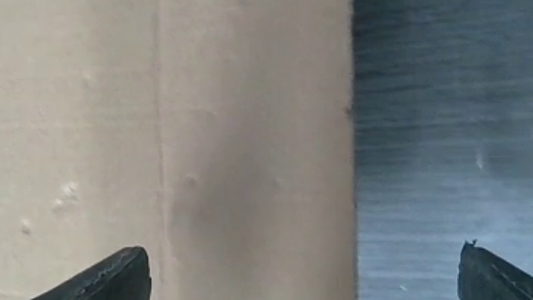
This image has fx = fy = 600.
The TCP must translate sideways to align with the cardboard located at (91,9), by 2.3 inches left.
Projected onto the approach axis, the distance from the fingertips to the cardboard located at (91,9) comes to 2.5 inches.
